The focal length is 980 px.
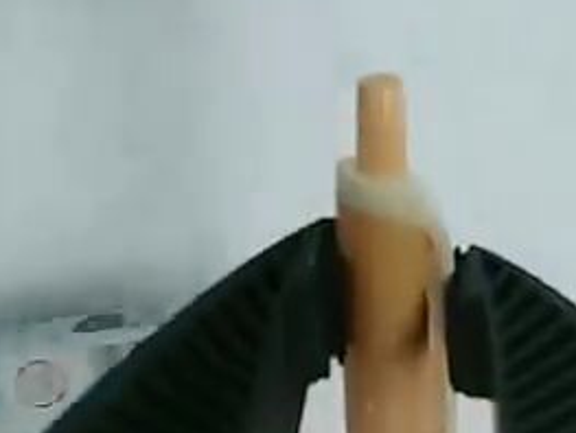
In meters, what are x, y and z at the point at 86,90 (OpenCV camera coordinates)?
(-0.040, -0.025, 0.203)

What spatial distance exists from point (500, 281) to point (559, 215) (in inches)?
3.84

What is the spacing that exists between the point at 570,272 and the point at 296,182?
6.7 cm

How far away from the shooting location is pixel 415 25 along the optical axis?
20.0 centimetres

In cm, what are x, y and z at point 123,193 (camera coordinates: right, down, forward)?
(-3.4, -0.5, 21.1)

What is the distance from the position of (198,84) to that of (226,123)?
10 millimetres

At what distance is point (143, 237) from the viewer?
0.215 m

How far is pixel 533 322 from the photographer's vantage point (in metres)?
0.116

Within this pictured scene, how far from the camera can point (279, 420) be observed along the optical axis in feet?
0.364

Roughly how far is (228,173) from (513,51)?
65 millimetres

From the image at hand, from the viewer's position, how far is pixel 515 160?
213mm

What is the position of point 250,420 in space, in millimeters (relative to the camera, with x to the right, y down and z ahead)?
(-3, 20, 102)

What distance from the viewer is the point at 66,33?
0.199 meters

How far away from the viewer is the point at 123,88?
203 millimetres

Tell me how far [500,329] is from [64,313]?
0.128 metres

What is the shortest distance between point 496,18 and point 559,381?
0.370ft

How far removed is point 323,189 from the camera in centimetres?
21.5

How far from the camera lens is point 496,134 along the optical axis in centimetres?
21.0
